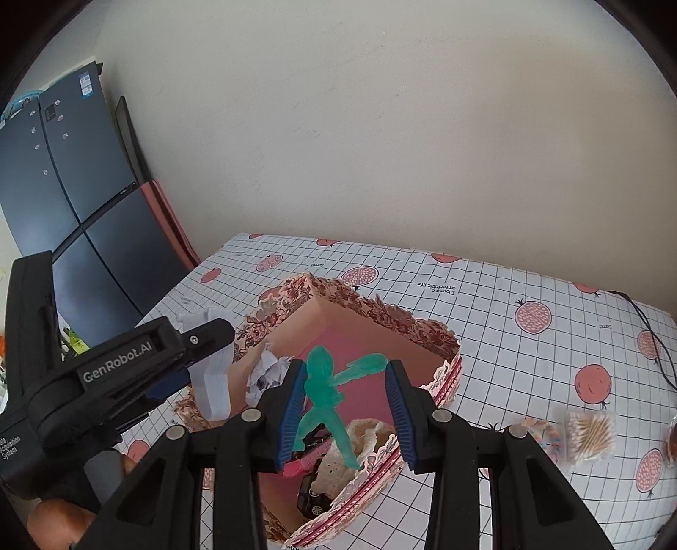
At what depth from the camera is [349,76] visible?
0.37 m

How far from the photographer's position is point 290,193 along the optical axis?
674mm

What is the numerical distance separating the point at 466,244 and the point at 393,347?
32.4cm

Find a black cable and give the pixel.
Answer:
(652, 332)

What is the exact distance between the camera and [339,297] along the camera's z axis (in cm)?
32.7

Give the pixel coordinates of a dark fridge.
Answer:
[64, 212]

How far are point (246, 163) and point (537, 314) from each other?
0.82 metres

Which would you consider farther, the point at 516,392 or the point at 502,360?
the point at 502,360

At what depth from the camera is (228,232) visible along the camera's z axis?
1.00 m

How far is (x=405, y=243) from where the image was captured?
1.925 feet

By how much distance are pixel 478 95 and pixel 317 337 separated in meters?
0.49

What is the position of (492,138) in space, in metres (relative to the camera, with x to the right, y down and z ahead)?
(0.253, -0.266, 0.326)

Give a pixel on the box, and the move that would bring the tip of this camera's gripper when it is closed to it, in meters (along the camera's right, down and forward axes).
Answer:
(381, 313), offset (0.040, -0.016, 0.152)

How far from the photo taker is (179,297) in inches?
25.12

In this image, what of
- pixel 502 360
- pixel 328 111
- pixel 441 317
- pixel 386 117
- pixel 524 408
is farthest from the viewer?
pixel 328 111

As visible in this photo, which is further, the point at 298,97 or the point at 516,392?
the point at 298,97

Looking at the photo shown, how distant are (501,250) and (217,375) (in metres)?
0.53

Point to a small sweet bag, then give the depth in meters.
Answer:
[538, 427], 0.203 meters

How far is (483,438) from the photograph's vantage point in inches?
2.55

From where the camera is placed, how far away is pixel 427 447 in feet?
0.21

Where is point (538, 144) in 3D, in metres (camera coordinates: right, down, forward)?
(0.321, -0.250, 0.280)
